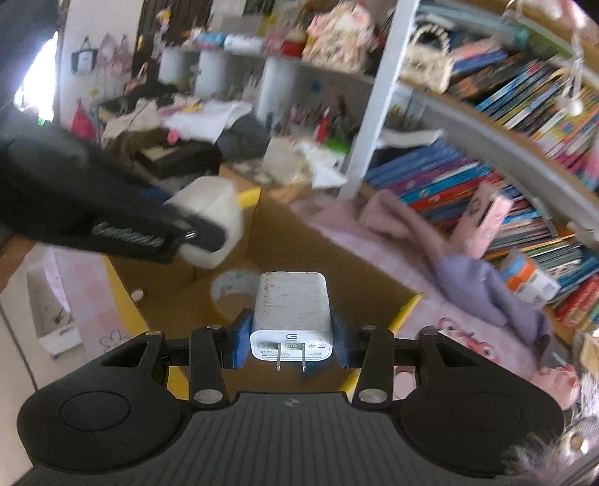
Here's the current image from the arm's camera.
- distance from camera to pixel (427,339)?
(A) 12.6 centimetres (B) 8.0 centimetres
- (B)
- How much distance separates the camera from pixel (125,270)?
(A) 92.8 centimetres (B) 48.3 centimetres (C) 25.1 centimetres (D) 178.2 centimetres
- (C)
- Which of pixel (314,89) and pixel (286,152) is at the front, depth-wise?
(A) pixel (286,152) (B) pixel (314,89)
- (A)
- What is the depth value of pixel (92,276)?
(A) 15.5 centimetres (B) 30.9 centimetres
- (B)
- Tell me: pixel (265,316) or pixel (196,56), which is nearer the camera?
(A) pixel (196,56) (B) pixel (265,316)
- (B)
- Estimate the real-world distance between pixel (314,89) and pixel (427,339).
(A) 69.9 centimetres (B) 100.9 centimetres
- (B)
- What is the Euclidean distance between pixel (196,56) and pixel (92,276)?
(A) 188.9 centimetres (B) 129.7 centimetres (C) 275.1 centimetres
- (B)
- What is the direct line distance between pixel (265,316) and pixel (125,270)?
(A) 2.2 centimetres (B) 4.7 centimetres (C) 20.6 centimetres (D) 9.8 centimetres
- (C)
